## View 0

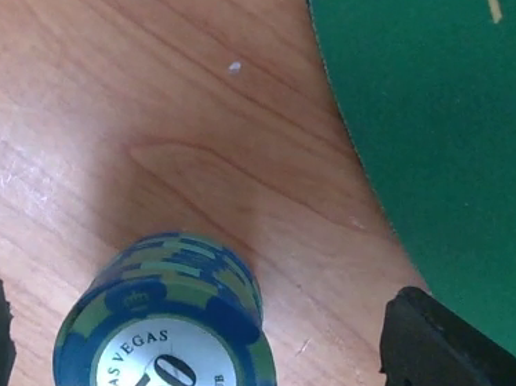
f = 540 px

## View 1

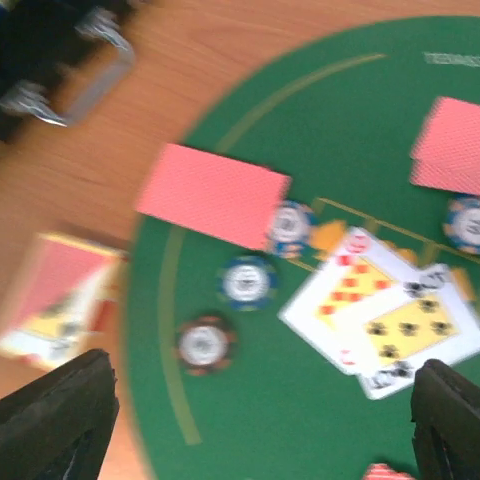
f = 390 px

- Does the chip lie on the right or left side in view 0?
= left
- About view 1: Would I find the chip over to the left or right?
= right
